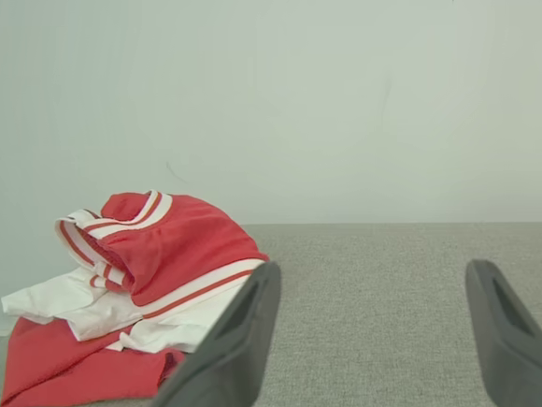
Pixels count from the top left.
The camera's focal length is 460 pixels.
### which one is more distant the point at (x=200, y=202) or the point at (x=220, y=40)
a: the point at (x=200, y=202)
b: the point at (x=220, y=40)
b: the point at (x=220, y=40)

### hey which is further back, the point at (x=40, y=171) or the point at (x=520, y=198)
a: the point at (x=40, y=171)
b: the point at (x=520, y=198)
a: the point at (x=40, y=171)

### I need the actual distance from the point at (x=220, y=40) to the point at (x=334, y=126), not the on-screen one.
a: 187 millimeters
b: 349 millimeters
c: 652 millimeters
a: 187 millimeters

